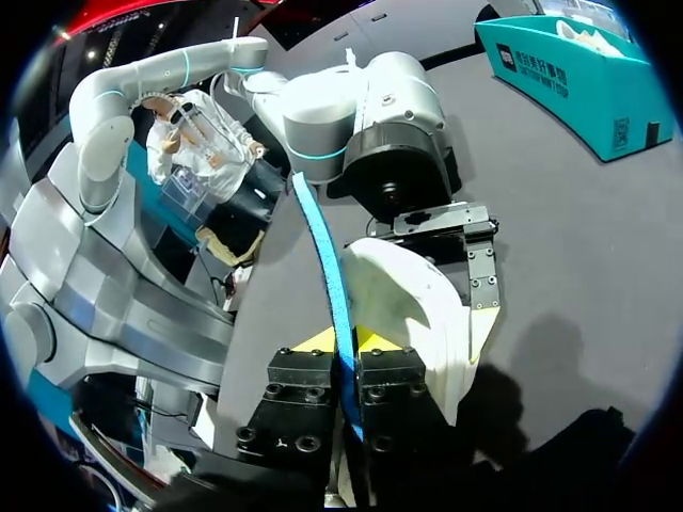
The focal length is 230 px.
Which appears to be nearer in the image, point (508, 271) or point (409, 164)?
point (409, 164)

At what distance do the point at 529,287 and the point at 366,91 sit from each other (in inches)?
10.62

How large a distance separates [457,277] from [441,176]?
0.10 metres

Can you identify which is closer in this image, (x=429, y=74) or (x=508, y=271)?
(x=508, y=271)

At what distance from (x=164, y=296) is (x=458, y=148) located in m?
0.80

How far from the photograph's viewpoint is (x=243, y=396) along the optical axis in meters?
0.26

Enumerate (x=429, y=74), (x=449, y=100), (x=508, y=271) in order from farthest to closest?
(x=429, y=74), (x=449, y=100), (x=508, y=271)

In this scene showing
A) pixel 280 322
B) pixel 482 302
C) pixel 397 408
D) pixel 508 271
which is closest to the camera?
pixel 397 408

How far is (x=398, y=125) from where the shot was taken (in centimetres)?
12.8

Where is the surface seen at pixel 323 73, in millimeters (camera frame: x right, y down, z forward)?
(-28, -240, 246)

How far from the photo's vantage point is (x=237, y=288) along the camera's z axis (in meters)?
0.92

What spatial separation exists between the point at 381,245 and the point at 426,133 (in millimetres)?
87

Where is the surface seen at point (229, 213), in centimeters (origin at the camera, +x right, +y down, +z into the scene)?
(-97.4, -27.6, 174.9)

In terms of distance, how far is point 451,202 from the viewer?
163mm

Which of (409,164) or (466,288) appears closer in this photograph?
(409,164)

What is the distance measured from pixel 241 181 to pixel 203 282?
0.56 meters

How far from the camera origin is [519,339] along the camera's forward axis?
12.8 cm

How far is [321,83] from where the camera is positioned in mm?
233

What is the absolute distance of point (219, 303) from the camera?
0.95 meters

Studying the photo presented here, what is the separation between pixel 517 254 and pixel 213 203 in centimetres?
224.1

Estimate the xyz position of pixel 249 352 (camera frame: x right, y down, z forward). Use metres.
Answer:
(-0.149, 0.167, 0.306)

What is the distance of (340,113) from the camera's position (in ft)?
0.79

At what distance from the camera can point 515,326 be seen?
0.443ft
